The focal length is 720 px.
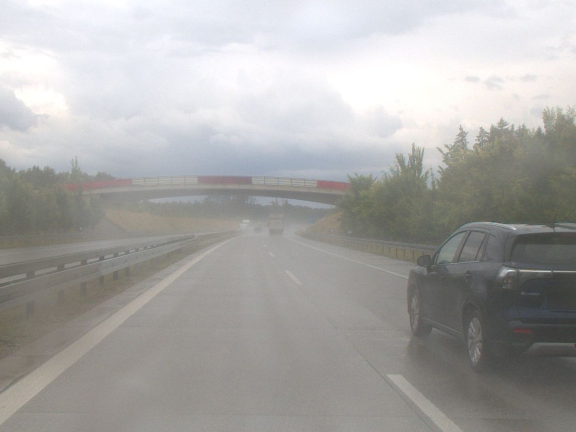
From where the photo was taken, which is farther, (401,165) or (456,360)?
(401,165)

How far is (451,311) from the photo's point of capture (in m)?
8.98

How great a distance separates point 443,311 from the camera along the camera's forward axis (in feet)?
30.5

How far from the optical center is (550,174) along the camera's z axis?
28.9 m

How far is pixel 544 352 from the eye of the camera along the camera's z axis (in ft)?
19.3

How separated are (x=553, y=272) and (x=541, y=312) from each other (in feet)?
1.13

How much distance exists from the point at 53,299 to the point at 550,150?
2149 cm

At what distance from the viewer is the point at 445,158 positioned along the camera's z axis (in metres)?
41.8

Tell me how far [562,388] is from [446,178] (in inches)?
1446

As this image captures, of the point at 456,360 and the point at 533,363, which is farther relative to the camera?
the point at 456,360

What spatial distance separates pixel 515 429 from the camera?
5659 mm

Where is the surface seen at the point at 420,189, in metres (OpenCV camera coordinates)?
(8.85, -1.67, 48.98)

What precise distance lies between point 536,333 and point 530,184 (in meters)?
24.7

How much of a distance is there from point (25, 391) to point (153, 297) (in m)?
8.80

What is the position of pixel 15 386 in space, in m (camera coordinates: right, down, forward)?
(-2.57, 1.53, 6.72)

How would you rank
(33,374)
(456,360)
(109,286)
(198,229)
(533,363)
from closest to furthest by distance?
(533,363) < (33,374) < (456,360) < (109,286) < (198,229)

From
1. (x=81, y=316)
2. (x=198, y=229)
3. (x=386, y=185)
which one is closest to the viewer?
(x=81, y=316)

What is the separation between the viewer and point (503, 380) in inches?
259

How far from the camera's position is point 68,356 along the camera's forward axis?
27.0ft

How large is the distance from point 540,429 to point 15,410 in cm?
423

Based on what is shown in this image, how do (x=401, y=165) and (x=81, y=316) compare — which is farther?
(x=401, y=165)

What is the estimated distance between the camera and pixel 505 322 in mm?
5962

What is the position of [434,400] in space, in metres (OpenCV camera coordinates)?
(1.30, 1.57, 6.53)
